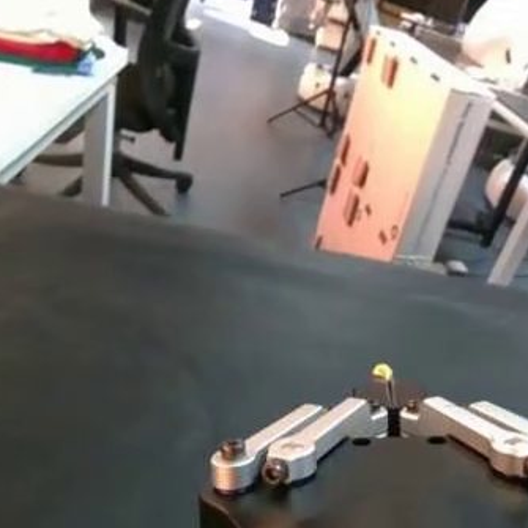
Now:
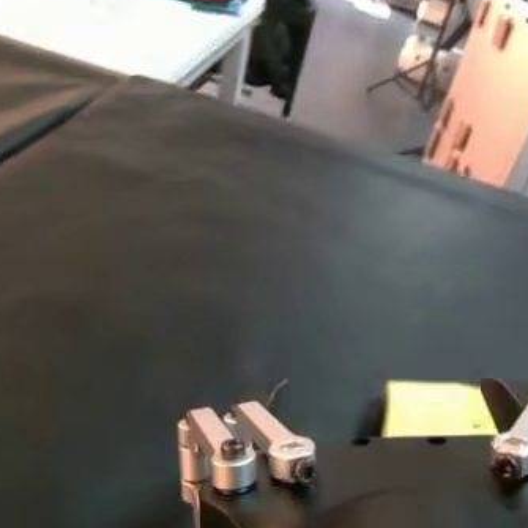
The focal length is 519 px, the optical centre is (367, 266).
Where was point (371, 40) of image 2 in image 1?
[269, 68]
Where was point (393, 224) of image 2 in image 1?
[259, 334]
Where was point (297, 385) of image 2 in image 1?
out of view
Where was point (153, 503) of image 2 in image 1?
out of view
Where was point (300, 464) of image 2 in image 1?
moved
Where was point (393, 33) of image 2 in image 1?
[292, 61]
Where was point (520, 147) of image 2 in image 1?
[416, 187]
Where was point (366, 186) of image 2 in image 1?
[229, 287]
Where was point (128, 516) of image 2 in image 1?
out of view
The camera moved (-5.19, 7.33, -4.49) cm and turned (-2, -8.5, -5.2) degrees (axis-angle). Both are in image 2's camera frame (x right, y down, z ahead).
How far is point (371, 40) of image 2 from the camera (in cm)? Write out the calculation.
Same point in image 1: (269, 68)
Lens distortion: small
With the camera's turn undone = (269, 68) rotated by (2, 8.5, 5.2) degrees = (365, 45)
Disparity in x = 365 - 371 = -6 px, too small to triangulate
Depth by eye ≈ 431.9 cm
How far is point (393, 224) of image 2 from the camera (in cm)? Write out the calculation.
Same point in image 1: (259, 334)
Lens distortion: small
With the camera's turn undone = (259, 334) rotated by (2, 8.5, 5.2) degrees = (333, 308)
Disparity in y = 308 - 224 = 84 px
Pixels from centre = 308 - 266 = 42 px
Depth = (focal length · move down - pixels from centre · move ahead) / disparity = (519 · 7.33 - 42 · (-4.49)) / 84 = (3804.27 - (-188.58)) / 84 = 3992.85 / 84 = 47.5 cm
